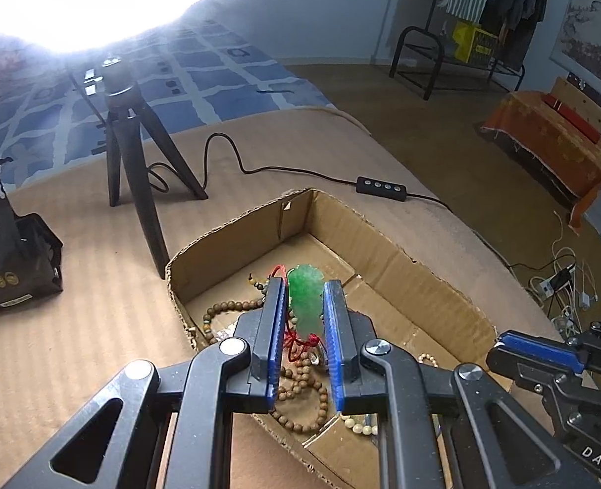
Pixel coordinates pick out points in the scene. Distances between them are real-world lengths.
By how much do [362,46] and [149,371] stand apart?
206.5 cm

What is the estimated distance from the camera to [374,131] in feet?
3.849

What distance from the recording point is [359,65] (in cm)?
169.5

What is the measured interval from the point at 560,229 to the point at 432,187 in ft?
2.163

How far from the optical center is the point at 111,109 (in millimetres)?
192

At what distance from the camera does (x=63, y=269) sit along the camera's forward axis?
252 millimetres

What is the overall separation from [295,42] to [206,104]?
1.253 metres

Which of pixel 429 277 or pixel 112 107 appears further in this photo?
pixel 429 277

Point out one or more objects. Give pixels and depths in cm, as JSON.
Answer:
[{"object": "green jade pendant", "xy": [305, 302], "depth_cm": 11.9}]

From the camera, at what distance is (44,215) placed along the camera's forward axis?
11.26 inches

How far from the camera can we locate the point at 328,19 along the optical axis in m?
1.380

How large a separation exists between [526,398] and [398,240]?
0.245m

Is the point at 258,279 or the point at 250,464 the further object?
the point at 258,279

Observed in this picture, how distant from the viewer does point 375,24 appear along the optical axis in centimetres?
151.7

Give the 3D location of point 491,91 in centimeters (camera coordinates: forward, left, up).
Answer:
(195.1, -161.3, 123.3)

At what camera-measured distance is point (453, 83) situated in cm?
176.2

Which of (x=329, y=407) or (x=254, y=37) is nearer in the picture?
(x=329, y=407)

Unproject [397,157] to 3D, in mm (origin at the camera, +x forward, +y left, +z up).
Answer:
(1076, -368, 321)
